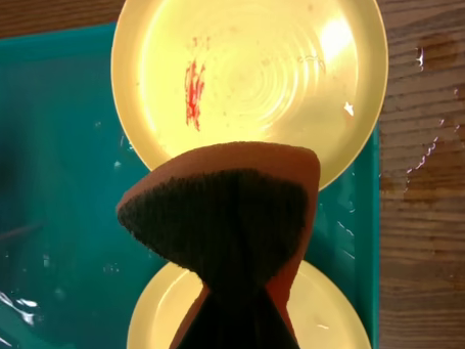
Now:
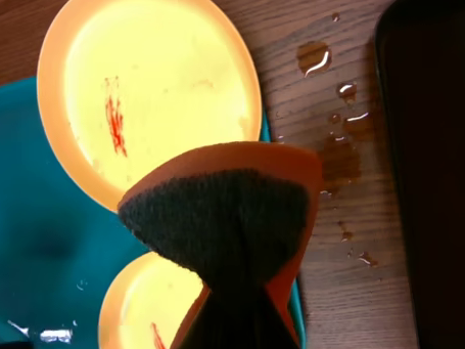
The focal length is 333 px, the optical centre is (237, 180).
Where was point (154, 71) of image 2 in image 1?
[253, 38]
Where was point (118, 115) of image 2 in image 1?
[199, 81]
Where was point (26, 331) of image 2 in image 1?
[30, 317]
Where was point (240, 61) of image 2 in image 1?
[364, 40]
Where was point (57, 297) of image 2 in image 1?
[76, 283]
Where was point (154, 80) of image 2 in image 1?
[251, 49]
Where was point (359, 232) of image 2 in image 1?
[452, 252]
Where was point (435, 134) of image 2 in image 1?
out of view
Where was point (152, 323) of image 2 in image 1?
hidden
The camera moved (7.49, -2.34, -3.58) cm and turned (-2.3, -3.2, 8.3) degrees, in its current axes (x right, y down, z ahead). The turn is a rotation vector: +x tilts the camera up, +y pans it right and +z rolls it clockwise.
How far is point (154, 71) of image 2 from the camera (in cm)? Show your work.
In image 1: (253, 38)
Lens distortion: small
With the camera's turn undone = (253, 38) rotated by (2.3, 3.2, -8.3) degrees = (250, 19)
Parallax in x = 250 - 154 = 96 px
Pixels from centre = 250 - 237 = 13 px
Depth = (focal length * move right - pixels from centre * move ahead) / parallax = (333 * 7.49 - 13 * (-3.58)) / 96 = (2494.17 - (-46.54)) / 96 = 2540.71 / 96 = 26.5 cm
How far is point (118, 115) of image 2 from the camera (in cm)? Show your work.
In image 1: (199, 81)
Lens distortion: small
With the camera's turn undone = (199, 81) rotated by (2.3, 3.2, -8.3) degrees = (202, 72)
Parallax in x = 202 - 118 = 84 px
Pixels from centre = 202 - 237 = -35 px
Depth = (focal length * move right - pixels from centre * move ahead) / parallax = (333 * 7.49 - (-35) * (-3.58)) / 84 = (2494.17 - 125.3) / 84 = 2368.87 / 84 = 28.2 cm
